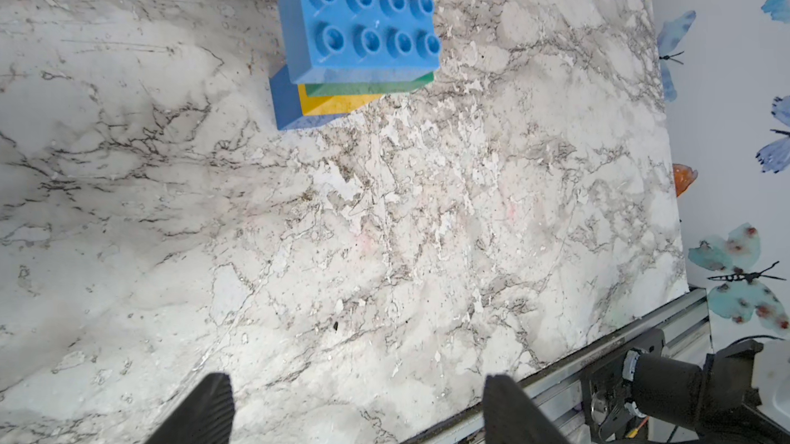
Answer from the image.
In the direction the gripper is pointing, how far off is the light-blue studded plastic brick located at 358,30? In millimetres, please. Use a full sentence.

The approach-axis offset between the TCP and the light-blue studded plastic brick located at 358,30 is 86 mm.

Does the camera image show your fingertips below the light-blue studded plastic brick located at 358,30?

Yes.

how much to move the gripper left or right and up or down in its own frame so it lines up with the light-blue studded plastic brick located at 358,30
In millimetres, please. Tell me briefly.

You'd move 2 mm to the right and 71 mm up.

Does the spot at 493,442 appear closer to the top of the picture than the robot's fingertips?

No.

